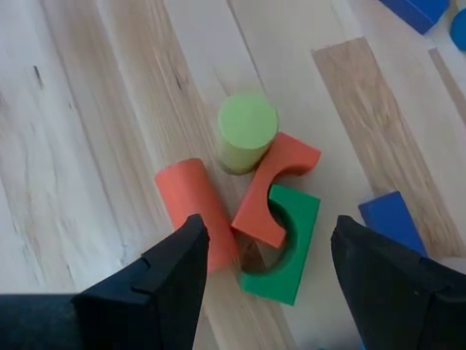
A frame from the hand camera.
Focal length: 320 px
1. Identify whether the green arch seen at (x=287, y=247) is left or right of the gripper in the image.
right
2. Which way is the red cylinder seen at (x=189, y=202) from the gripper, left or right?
left
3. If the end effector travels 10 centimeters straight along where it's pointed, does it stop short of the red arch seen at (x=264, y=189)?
no
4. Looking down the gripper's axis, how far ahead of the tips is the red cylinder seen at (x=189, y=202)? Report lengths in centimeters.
5.9
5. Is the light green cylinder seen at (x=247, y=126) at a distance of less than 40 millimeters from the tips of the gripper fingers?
no
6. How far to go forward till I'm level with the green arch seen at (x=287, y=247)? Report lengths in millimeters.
61
